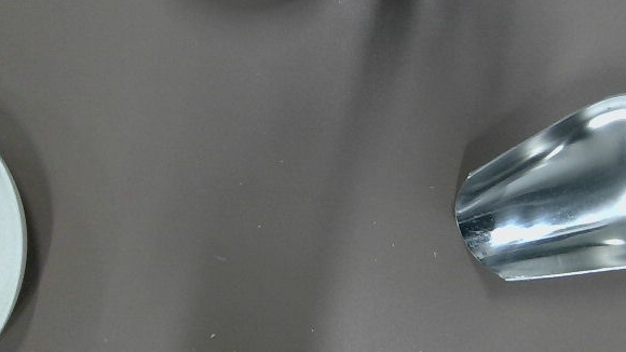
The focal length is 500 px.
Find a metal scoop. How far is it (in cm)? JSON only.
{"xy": [586, 198], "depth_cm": 30.2}
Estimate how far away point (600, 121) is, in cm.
29.8
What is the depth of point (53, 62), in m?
0.33
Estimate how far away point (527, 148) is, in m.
0.31
